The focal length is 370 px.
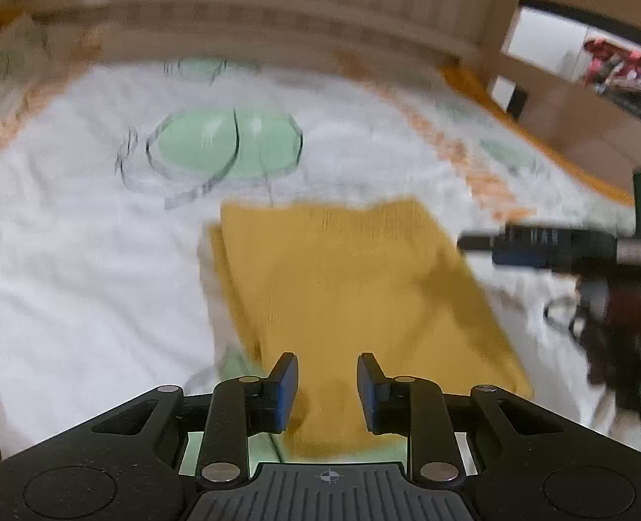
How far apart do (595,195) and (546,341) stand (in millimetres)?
575

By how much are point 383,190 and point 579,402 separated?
0.316m

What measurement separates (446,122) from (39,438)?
878 millimetres

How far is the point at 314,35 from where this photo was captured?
1058 millimetres

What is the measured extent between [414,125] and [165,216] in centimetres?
53.3

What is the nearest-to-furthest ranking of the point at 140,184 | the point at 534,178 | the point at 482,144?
the point at 140,184
the point at 534,178
the point at 482,144

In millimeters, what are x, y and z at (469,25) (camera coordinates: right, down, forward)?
(560, -905, 1120)

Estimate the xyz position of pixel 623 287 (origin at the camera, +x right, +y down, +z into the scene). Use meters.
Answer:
(0.193, 0.015, 0.177)

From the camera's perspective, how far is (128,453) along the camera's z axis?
6.0 centimetres

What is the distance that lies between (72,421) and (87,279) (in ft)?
0.377

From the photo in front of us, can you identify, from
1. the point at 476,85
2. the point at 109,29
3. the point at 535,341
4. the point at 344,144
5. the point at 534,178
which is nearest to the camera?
the point at 535,341

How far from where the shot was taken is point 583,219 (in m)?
0.556

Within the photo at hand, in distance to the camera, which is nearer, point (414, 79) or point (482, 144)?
point (482, 144)

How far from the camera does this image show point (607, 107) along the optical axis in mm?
699

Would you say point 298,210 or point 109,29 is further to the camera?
point 109,29

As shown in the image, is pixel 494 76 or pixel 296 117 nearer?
pixel 296 117

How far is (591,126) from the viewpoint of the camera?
2.509 feet

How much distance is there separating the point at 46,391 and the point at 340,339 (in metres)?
0.185

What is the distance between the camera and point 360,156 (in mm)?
503

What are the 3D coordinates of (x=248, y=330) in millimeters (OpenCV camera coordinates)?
(-44, 42, 218)

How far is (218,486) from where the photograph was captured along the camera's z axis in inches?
2.22

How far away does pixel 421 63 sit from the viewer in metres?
1.150

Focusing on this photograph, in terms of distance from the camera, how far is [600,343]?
7.59 inches
